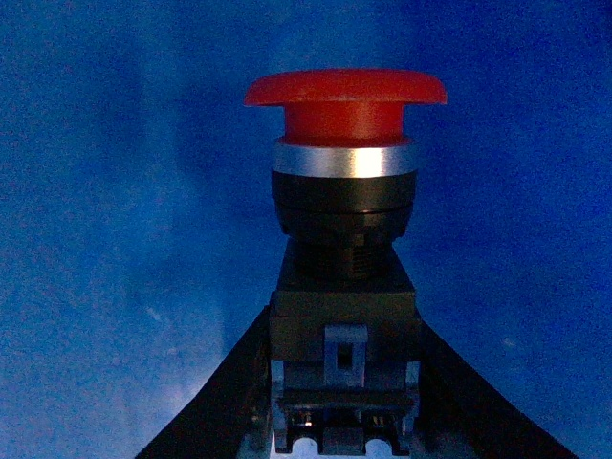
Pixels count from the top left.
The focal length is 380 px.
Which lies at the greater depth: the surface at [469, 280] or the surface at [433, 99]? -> surface at [469, 280]
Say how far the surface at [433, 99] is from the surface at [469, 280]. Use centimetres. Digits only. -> 9.6
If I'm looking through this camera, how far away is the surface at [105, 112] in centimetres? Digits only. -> 15.1
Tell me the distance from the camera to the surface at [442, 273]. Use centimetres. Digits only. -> 14.9
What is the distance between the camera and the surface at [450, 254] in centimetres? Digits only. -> 14.9
